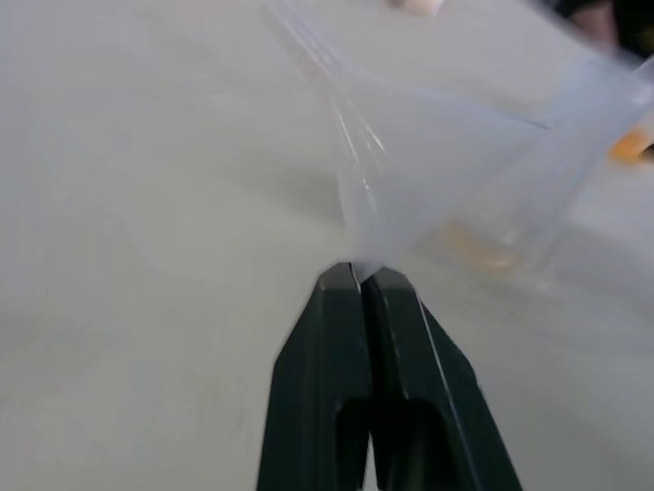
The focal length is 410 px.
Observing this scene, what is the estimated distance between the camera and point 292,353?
6.4cm

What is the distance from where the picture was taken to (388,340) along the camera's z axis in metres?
0.065

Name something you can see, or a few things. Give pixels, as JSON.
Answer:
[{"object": "funnel", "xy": [409, 168]}]

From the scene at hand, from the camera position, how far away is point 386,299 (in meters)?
0.071

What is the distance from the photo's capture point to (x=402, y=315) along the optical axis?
0.068 meters
